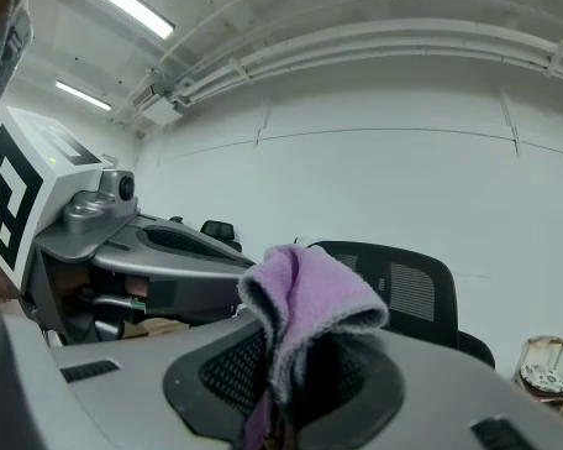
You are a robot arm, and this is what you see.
what is distance of the surface at column 380, row 252 to the camera
The surface at column 380, row 252 sits about 0.32m away.
The surface at column 384, row 135 is how far from the camera?
I'd say 1.29m.
How far away does the surface at column 162, row 208 sit from the point where this was shot?
Maybe 2.70m.
How far is the surface at column 425, row 191 from where the picture was taken?
The depth is 1.10m.
which of the surface at column 185, row 297 and the surface at column 145, row 179 does the camera see from farther away
The surface at column 145, row 179, by depth.
